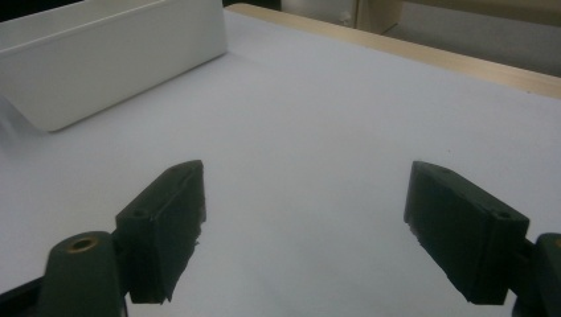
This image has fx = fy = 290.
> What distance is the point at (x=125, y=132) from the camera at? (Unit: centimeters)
31.2
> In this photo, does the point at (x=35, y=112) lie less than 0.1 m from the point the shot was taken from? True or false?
false
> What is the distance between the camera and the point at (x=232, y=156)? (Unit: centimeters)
27.3
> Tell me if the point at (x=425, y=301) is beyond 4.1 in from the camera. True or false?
true
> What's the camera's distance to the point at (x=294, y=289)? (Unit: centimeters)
18.3
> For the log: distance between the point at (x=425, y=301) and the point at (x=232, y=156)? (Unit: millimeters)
189
